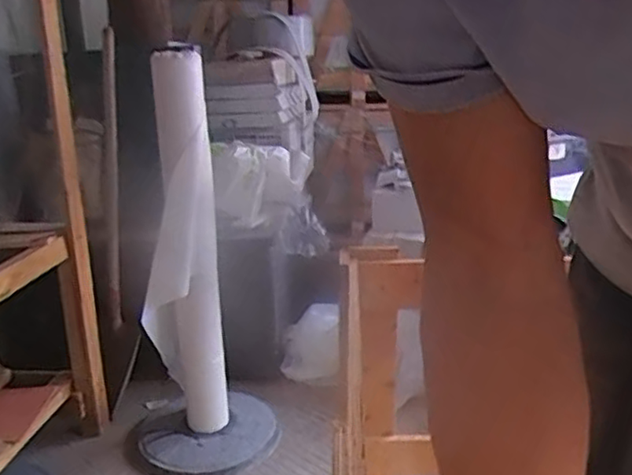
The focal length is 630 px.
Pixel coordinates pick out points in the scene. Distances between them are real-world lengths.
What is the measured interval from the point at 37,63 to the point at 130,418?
1.187m

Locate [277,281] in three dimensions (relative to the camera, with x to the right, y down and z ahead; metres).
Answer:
(-0.139, 0.159, 2.285)

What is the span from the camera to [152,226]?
7.648 feet

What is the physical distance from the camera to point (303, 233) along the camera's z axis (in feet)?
7.895

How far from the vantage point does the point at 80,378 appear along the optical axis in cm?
190.9

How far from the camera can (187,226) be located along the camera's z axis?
5.165 feet

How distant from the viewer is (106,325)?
6.468 feet

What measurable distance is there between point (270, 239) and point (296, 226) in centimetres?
20.1

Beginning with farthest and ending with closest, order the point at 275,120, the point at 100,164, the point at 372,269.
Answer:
1. the point at 275,120
2. the point at 100,164
3. the point at 372,269

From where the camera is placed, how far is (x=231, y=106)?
2.629 meters

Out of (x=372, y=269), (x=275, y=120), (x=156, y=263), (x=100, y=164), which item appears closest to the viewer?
(x=372, y=269)

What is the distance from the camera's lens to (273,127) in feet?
8.828

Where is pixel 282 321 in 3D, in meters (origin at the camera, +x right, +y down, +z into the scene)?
(-0.124, 0.310, 2.317)

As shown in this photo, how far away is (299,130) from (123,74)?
1007 millimetres

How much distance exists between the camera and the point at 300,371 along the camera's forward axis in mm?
2177

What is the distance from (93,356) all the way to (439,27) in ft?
6.190

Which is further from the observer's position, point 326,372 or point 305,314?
point 305,314

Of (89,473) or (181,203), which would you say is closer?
(181,203)

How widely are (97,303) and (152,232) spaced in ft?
1.541

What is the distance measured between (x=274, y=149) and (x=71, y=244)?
832 millimetres

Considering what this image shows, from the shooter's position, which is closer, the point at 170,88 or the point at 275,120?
the point at 170,88

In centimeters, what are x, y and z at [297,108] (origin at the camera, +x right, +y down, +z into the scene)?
(-8.6, -60.4, 292.3)

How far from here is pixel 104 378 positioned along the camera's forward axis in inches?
78.72
